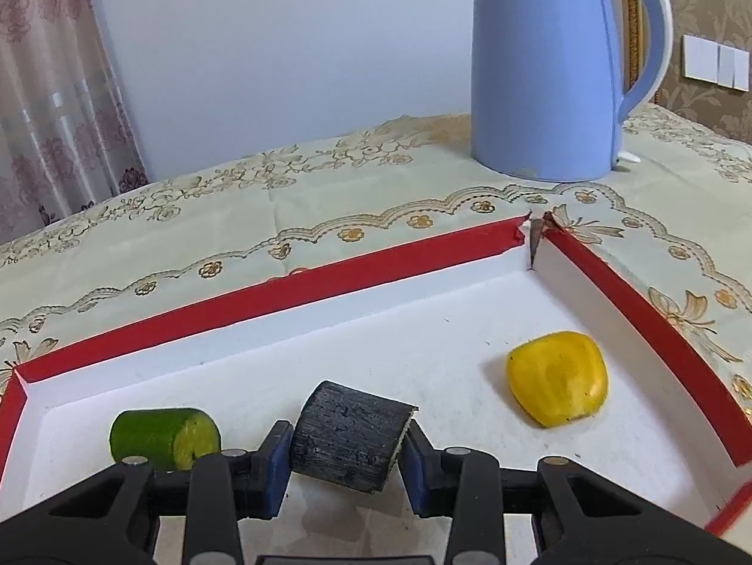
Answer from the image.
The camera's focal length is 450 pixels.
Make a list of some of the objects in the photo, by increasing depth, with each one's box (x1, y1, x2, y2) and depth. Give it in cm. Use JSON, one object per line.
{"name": "green cucumber piece", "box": [109, 408, 221, 471], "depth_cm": 15.6}
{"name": "yellow fruit", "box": [506, 331, 608, 428], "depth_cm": 16.6}

